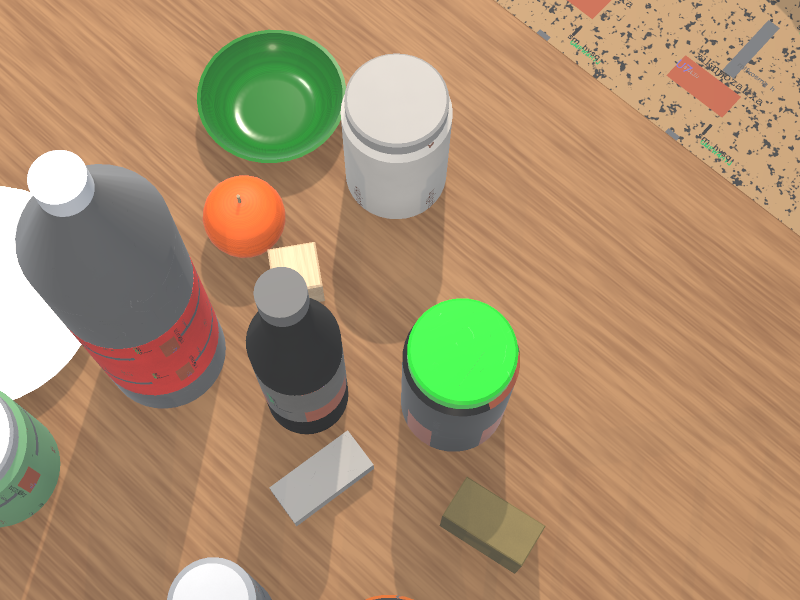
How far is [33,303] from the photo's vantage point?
904 millimetres

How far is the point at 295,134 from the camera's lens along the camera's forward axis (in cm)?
95.1

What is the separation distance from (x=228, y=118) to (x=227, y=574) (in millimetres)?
390

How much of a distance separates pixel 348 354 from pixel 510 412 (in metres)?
0.127

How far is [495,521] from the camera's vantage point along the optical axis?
0.808 metres

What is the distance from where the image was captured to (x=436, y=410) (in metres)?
0.764

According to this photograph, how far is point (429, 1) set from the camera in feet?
3.264

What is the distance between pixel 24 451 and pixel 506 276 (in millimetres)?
371

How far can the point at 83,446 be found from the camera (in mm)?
874

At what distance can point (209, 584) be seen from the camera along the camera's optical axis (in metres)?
0.712

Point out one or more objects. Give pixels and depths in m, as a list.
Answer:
- bowl (271, 96): 0.961 m
- box (491, 525): 0.807 m

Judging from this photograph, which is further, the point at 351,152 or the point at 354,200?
the point at 354,200

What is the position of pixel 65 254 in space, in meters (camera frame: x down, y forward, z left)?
(-0.024, 0.636, 0.177)

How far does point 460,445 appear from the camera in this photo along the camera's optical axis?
84.9 centimetres

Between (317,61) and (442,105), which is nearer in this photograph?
(442,105)

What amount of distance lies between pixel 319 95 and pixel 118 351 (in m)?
0.312

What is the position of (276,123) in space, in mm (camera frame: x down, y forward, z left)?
(-140, 954, 98)

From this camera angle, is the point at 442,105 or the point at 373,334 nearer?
the point at 442,105
